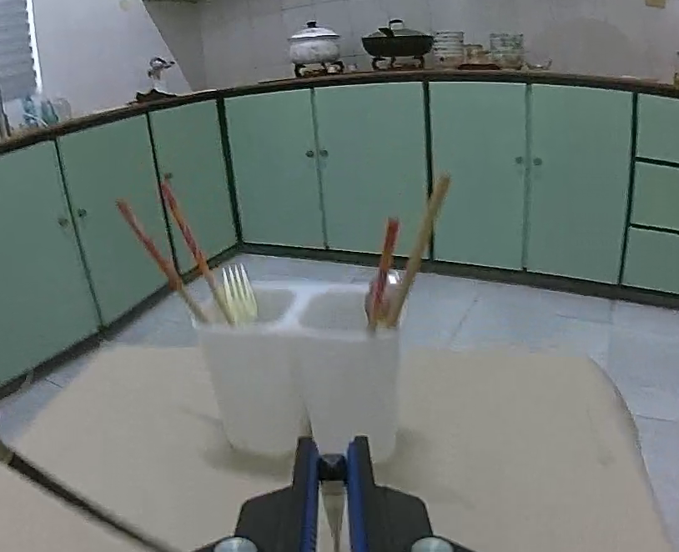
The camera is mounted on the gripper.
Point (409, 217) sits 1.97 m from the camera.
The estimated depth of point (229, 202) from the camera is 2.31 m.
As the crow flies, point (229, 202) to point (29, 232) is 1.04 m.
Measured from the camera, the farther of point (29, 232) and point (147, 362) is point (29, 232).
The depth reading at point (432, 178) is 1.86 m.
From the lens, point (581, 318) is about 1.58 m away.
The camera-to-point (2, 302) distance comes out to 1.34 m.
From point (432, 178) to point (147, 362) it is 1.50 m.
